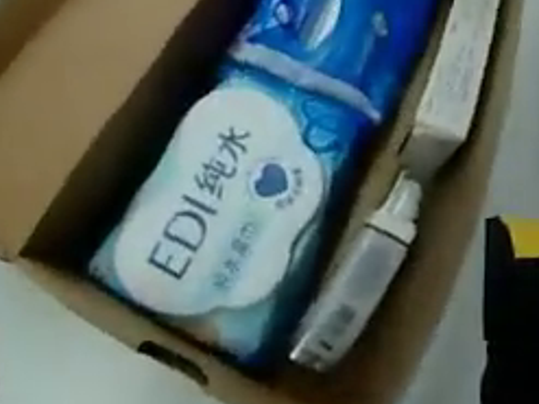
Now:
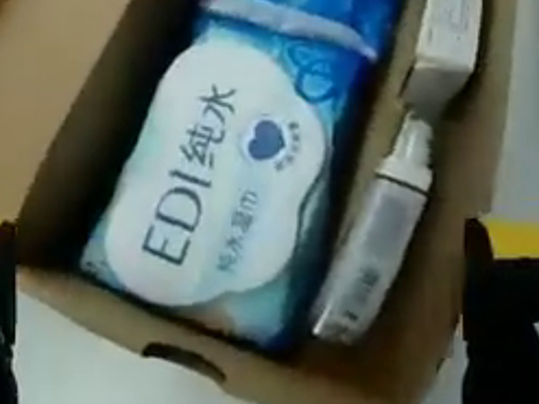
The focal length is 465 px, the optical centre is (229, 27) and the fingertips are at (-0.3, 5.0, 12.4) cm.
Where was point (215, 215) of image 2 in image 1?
[217, 239]
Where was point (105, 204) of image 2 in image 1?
[119, 218]
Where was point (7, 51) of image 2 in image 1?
[42, 67]
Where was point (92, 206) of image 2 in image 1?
[106, 218]
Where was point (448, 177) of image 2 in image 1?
[430, 234]
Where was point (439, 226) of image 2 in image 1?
[416, 275]
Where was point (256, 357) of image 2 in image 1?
[235, 371]
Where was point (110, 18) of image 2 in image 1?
[146, 53]
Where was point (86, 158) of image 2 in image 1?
[107, 174]
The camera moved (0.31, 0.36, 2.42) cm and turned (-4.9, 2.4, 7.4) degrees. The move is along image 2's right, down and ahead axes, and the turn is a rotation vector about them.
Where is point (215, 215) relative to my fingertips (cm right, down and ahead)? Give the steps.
Match in image 1: (217, 239)
Lens distortion: too large to triangulate
Depth by eye ≈ 16.5 cm
Right of the camera ≈ -0.5 cm
Down from the camera ≈ 7.1 cm
From the fingertips = (right, down, depth) - fingertips = (-0.5, 7.1, 16.5) - (-0.3, 5.0, 12.4) = (-0.2, 2.1, 4.1) cm
Between the fingers? no
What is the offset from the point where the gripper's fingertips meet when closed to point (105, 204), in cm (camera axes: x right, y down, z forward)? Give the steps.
Match in image 1: (119, 218)
Lens distortion: too large to triangulate
Depth by eye ≈ 18.8 cm
Right of the camera ≈ -5.4 cm
Down from the camera ≈ 7.8 cm
From the fingertips = (right, down, depth) - fingertips = (-5.4, 7.8, 18.8) - (-0.3, 5.0, 12.4) = (-5.1, 2.8, 6.4) cm
Between the fingers? no
